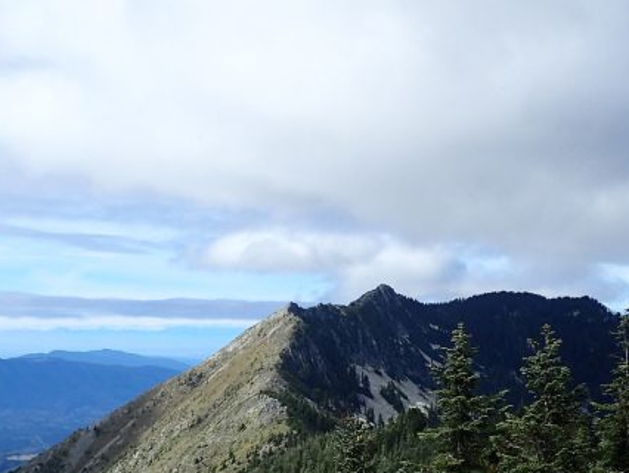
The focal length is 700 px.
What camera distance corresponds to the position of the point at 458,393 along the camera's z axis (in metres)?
28.8

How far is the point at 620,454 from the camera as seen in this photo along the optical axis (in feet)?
92.9

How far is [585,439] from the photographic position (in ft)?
97.6

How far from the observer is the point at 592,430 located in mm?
31978

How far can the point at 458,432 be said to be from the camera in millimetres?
28590

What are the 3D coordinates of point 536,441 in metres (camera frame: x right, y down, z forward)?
(9.81, 9.04, 28.92)

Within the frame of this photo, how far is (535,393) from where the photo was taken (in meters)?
31.2

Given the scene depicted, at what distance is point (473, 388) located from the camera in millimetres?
28491

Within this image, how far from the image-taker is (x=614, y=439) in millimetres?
28390

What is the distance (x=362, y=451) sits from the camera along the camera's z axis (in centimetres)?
2228
